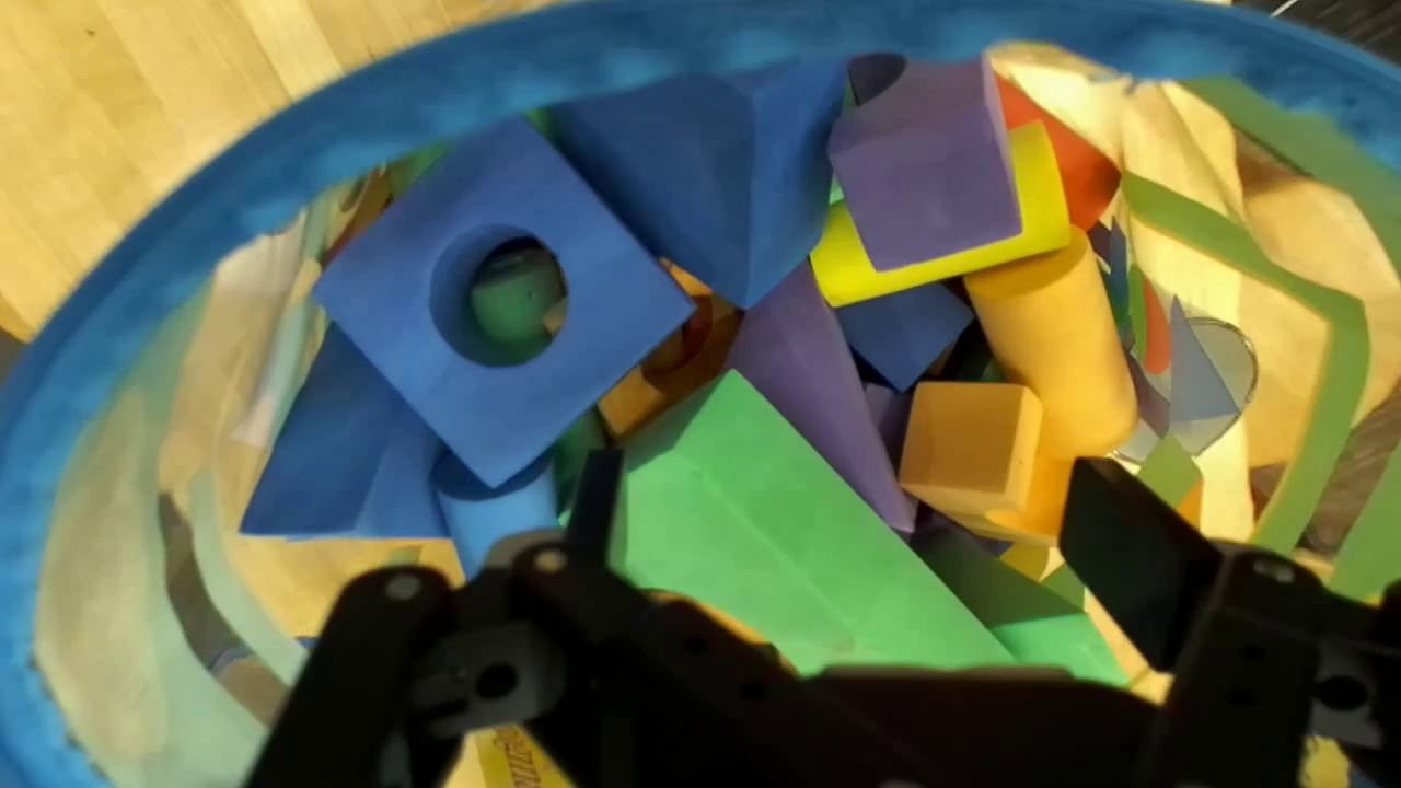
**Question:** Would shifting the green block located at <751, 534> a little to the right in the picture bring it closer to the blue block located at <498, 193> there?
**Answer:** no

**Question:** Reading the objects left to right like words in a sentence, does the blue block located at <498, 193> come before or after the green block located at <751, 534>?
**Answer:** before

**Question:** Reading the photo as a north-up map, which of the blue block located at <498, 193> or the green block located at <751, 534> would you reach first when walking in from its southern edge?
**Answer:** the green block

